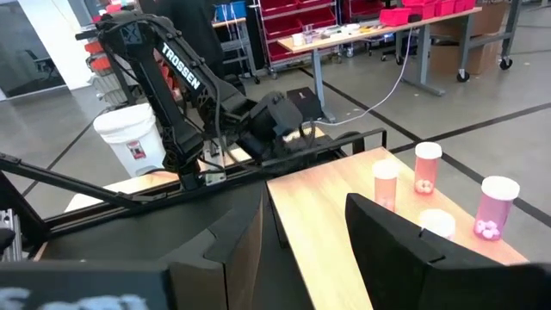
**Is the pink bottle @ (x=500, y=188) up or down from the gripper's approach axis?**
Down

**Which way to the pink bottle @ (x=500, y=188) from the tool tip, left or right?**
Right

